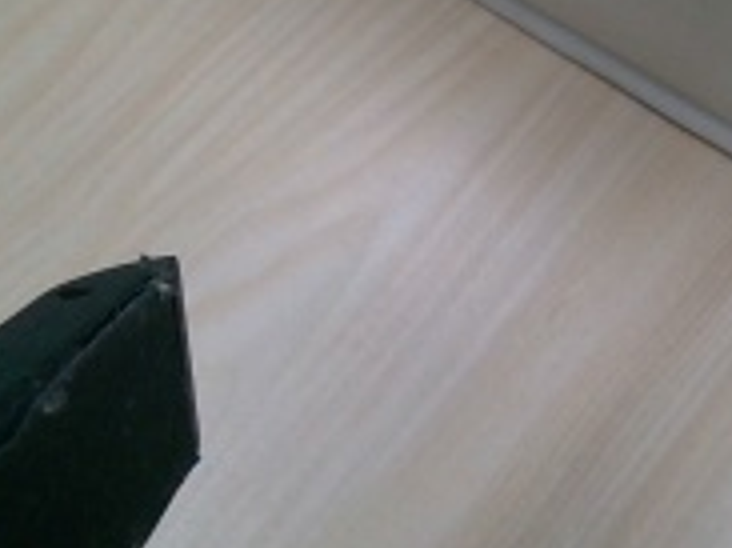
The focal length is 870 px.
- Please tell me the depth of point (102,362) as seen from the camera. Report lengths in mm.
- 79 mm, roughly.
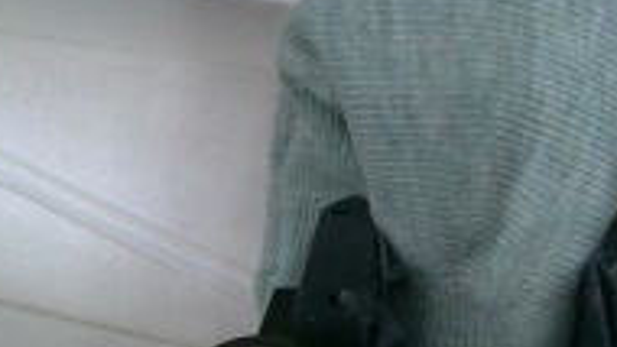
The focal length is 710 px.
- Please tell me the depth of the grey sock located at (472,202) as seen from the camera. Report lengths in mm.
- 90 mm, roughly.
